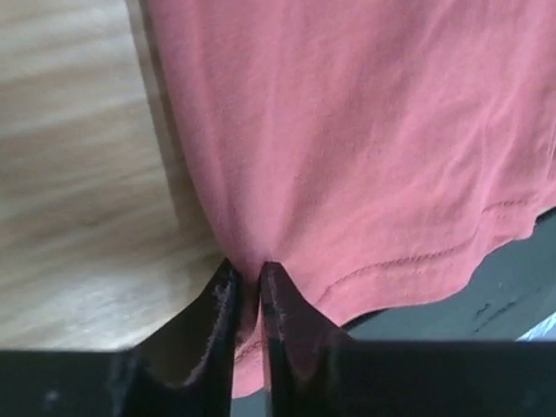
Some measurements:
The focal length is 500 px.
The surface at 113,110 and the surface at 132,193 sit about 2.1 cm from each other.
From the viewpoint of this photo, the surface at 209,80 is 11.2 cm away.
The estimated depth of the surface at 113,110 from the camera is 10.5 cm.
